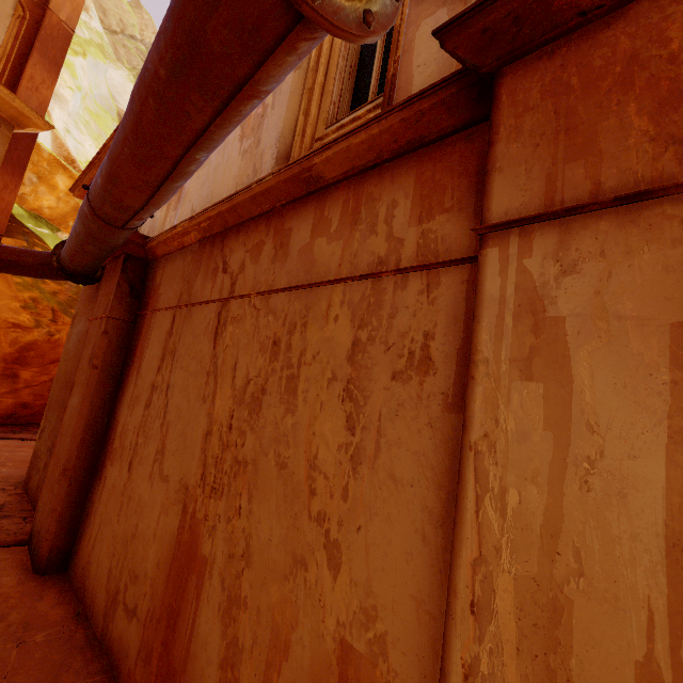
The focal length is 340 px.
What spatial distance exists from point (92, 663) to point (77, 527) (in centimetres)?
171

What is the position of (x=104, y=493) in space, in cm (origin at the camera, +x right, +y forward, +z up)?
(-265, 381, -170)

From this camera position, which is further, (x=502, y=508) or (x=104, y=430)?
(x=104, y=430)

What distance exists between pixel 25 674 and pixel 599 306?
448 cm

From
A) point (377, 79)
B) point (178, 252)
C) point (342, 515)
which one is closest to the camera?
point (342, 515)

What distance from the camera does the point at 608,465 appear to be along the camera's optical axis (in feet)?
2.97

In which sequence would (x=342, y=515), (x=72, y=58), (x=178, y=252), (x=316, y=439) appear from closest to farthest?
(x=342, y=515) → (x=316, y=439) → (x=178, y=252) → (x=72, y=58)

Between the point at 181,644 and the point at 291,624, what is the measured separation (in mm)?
1140

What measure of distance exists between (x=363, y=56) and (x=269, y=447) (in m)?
3.79

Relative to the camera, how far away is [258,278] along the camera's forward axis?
2.71 m

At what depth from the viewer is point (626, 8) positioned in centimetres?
114

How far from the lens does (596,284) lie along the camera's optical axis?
1020 mm

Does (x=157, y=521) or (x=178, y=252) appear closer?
(x=157, y=521)

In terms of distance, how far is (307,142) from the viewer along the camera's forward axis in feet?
10.2

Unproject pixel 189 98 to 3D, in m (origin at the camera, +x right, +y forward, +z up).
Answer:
(-0.76, 1.70, 1.21)

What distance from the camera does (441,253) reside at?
5.45ft

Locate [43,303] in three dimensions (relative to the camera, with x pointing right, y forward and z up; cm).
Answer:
(-1073, 1229, 136)

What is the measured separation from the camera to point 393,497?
153 centimetres

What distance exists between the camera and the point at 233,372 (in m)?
2.64

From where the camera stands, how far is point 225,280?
121 inches

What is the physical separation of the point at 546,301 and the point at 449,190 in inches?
35.0

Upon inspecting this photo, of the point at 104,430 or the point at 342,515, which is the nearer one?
the point at 342,515

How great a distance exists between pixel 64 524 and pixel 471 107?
5.58 metres
